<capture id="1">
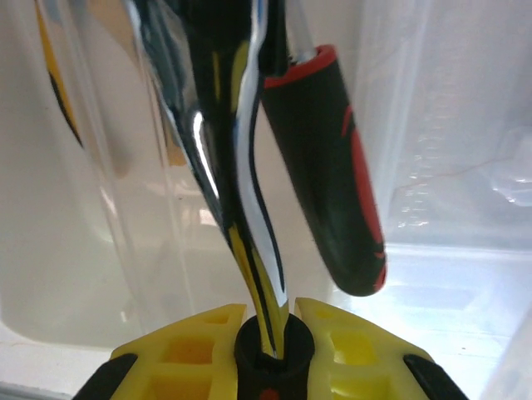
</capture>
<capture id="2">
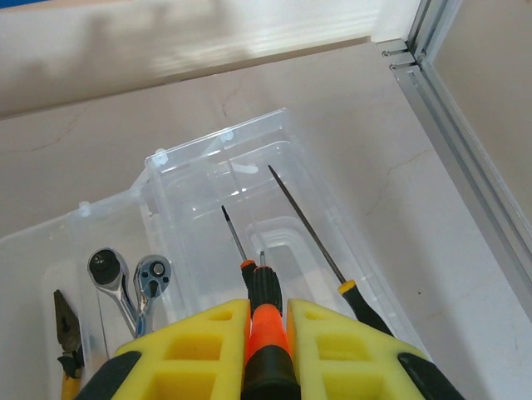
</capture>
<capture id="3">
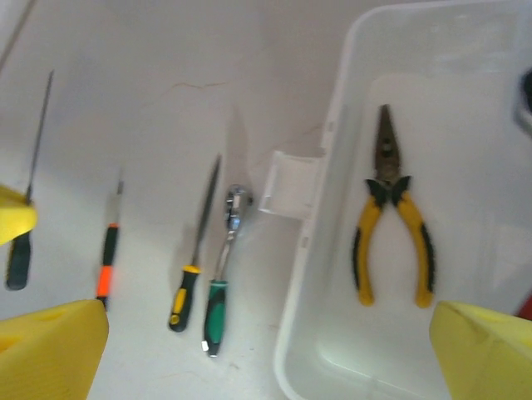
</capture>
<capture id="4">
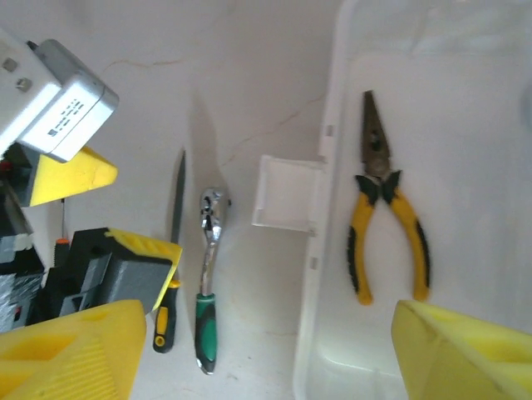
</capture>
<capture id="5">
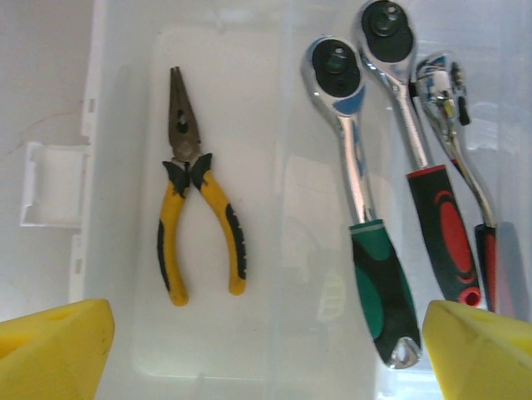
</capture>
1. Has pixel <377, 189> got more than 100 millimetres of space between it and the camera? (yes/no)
Yes
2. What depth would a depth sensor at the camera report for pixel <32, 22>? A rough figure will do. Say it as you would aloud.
Two hundred thirty-five millimetres
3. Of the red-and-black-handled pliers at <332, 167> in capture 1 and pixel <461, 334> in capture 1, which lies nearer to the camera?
The red-and-black-handled pliers at <332, 167> in capture 1
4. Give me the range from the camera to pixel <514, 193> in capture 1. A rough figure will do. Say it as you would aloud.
One hundred fifty-nine millimetres
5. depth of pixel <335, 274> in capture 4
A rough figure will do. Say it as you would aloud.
Two hundred fifty-four millimetres
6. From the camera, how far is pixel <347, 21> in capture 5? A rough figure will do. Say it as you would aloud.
Two hundred thirty-eight millimetres
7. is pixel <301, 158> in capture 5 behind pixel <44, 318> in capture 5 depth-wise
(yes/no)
Yes
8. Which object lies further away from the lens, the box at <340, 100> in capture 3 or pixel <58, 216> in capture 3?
Pixel <58, 216> in capture 3
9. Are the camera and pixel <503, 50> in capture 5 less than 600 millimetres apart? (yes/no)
Yes
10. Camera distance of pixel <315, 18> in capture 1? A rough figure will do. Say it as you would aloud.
One hundred thirty millimetres
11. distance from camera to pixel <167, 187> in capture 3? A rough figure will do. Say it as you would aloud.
Three hundred fifty-five millimetres
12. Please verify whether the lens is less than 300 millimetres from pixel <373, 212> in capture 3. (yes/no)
Yes
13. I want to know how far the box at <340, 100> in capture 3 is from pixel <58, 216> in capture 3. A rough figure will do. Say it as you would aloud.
Three hundred eighty-one millimetres
